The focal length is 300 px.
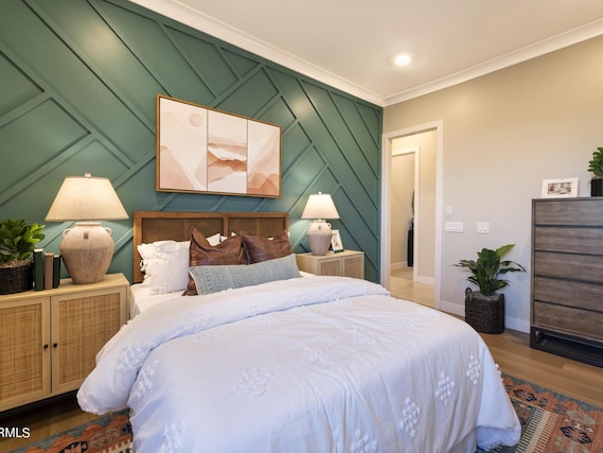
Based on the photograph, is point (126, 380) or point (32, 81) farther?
point (32, 81)

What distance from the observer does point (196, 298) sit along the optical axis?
1588 millimetres

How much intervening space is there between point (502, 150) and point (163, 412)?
3.82 m

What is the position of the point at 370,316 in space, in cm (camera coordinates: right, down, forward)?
(35, 46, 155)

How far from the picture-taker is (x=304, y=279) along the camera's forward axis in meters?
2.03

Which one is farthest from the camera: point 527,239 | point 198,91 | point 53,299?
point 527,239

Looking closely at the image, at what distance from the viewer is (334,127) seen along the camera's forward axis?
379 cm

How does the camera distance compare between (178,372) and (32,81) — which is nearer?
(178,372)

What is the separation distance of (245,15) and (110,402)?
2.85 metres

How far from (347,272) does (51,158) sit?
9.20 ft

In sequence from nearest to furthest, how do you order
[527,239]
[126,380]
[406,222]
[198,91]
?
[126,380], [198,91], [527,239], [406,222]

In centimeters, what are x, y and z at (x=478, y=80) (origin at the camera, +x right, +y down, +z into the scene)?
(202, -167, 348)

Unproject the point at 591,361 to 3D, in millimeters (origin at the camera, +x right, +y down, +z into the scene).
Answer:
(2374, 1101, 2521)

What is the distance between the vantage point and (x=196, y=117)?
2.59 metres

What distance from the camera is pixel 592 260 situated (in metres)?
2.50

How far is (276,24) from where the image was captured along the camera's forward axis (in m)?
2.67

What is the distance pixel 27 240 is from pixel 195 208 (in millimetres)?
1161

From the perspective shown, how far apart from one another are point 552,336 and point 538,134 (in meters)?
2.01

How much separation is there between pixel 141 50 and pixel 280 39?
127cm

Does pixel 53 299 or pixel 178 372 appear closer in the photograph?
pixel 178 372

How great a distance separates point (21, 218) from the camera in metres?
1.90

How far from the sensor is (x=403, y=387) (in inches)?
45.2

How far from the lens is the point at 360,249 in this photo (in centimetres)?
414
